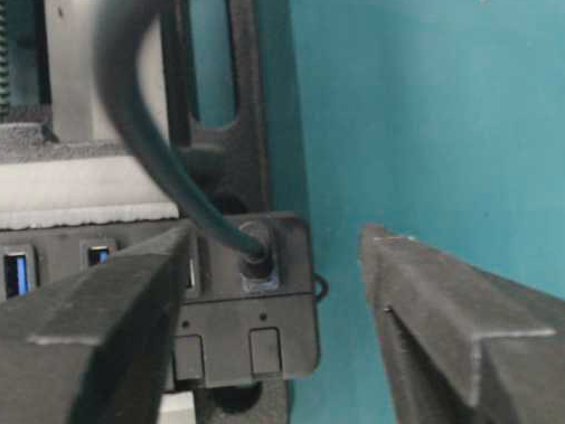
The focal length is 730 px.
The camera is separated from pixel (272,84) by 25.6 centimetres.
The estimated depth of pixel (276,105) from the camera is 25.6 centimetres.
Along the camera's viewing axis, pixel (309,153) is 25.6 centimetres out.
